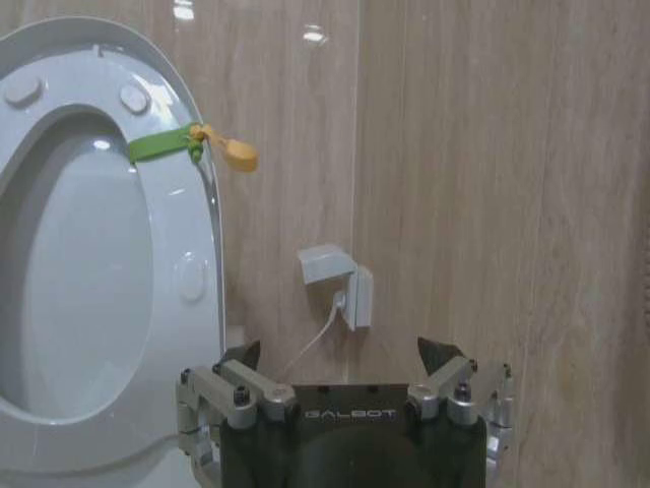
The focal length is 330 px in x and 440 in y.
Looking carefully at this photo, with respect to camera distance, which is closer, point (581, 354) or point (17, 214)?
point (581, 354)

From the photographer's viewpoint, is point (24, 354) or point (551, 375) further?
point (24, 354)

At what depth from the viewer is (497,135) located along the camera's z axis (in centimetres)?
37.4

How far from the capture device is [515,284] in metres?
0.349

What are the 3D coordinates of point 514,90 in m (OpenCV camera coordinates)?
(0.196, -0.127, 0.349)

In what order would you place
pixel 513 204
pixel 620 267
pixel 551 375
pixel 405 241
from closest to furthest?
1. pixel 620 267
2. pixel 551 375
3. pixel 513 204
4. pixel 405 241

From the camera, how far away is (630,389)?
0.801 ft

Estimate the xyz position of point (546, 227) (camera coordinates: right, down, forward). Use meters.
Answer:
(0.206, -0.017, 0.311)

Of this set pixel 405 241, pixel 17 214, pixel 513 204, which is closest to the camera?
pixel 513 204

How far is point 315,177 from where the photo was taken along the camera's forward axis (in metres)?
0.725

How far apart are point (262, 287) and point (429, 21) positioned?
0.484m

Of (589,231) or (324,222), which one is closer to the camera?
(589,231)

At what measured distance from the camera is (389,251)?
654mm

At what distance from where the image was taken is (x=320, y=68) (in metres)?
0.723

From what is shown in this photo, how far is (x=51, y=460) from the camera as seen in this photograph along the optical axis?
324 mm

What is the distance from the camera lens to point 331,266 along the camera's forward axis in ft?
2.166

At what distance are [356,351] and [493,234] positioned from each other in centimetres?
43.3

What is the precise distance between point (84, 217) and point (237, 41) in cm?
41.6

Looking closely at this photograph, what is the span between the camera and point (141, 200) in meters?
0.437

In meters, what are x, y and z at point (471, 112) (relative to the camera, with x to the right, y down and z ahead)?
(0.179, -0.131, 0.416)

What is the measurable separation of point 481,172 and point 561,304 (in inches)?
5.92

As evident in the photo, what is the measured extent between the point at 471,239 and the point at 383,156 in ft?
1.004

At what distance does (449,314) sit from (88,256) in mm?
490
